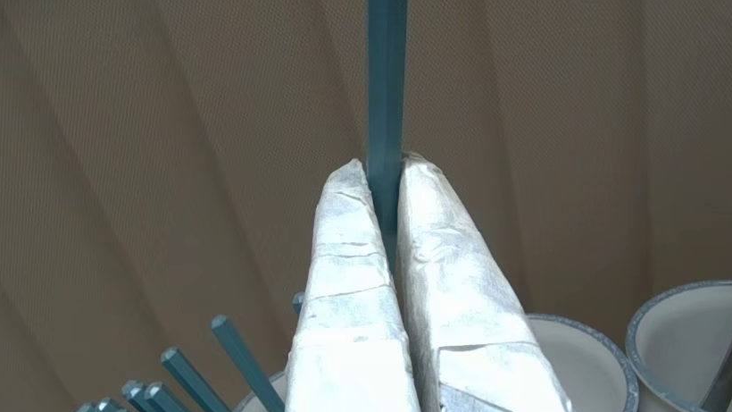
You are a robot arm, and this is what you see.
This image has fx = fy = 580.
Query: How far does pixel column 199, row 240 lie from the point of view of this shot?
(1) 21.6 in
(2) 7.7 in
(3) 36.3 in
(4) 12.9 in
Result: (4) 12.9 in
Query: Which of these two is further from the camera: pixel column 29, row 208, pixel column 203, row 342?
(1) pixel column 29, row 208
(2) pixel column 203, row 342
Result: (2) pixel column 203, row 342
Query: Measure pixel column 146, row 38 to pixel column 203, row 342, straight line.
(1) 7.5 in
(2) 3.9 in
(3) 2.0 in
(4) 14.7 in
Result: (1) 7.5 in
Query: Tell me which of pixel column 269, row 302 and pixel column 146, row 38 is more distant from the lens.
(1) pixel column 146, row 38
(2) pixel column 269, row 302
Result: (2) pixel column 269, row 302
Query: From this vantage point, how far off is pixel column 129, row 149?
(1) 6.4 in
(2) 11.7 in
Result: (2) 11.7 in
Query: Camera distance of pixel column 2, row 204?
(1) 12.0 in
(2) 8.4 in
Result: (1) 12.0 in
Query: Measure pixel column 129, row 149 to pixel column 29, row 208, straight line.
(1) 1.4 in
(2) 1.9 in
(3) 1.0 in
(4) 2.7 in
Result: (4) 2.7 in
